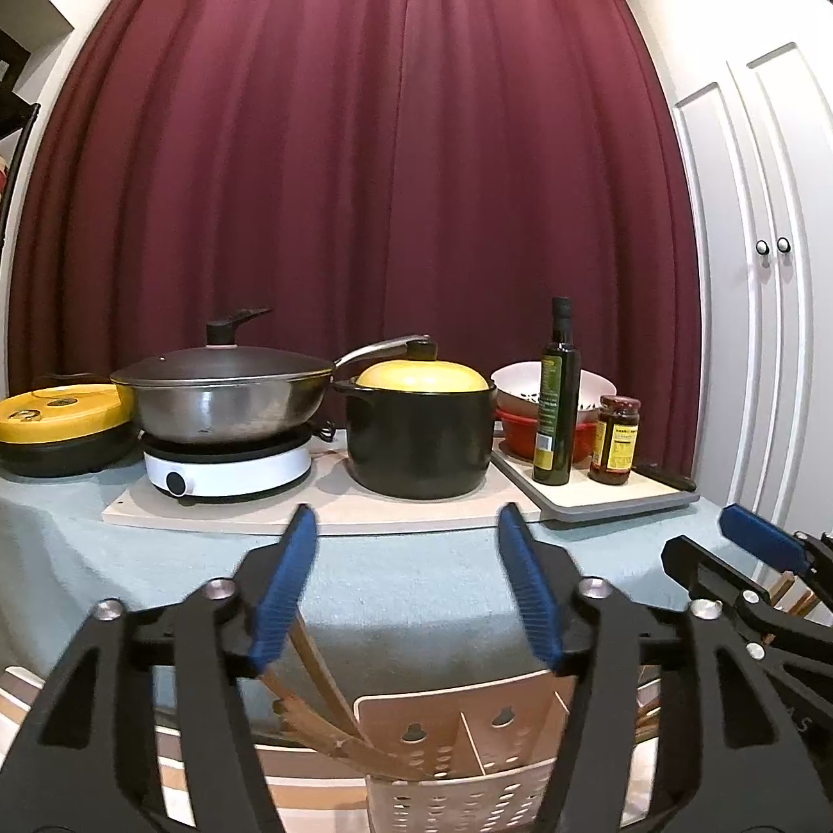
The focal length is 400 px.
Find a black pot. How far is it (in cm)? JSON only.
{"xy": [418, 436], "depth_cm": 51.0}
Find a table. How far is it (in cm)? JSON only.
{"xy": [408, 577], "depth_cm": 39.9}
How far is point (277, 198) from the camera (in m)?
0.758
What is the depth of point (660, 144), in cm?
67.5
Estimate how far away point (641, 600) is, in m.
0.400
